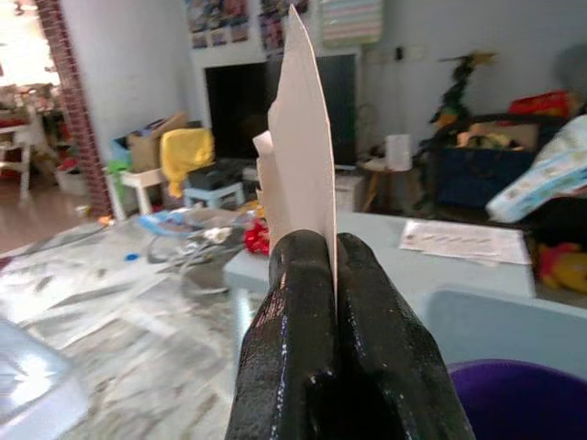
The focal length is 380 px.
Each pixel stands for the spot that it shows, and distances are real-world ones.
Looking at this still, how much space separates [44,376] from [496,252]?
0.975 m

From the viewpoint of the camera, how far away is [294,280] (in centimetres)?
6.9

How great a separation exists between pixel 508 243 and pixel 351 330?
43.21 inches

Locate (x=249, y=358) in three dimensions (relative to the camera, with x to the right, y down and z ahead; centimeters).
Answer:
(-0.8, 2.3, 6.1)

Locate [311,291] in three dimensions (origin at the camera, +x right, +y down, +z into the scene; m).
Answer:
(0.003, 0.013, 0.067)

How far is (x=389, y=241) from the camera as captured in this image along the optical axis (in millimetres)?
1053

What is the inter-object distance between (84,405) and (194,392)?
0.932m

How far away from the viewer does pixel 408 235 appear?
1077 millimetres

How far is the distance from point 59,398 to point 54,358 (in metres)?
0.048

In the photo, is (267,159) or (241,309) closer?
(267,159)

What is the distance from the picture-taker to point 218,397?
3.762ft

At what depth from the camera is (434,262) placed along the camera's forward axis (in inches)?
36.80

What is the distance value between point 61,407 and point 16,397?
0.112 ft

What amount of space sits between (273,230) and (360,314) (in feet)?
0.320

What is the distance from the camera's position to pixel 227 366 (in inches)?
49.63

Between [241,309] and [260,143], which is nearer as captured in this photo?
[260,143]

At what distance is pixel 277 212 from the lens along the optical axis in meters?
0.151

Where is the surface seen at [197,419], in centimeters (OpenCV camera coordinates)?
(-28.7, 58.1, 107.7)

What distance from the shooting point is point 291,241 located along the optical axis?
8.5 centimetres

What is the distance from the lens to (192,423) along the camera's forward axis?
1.061 meters
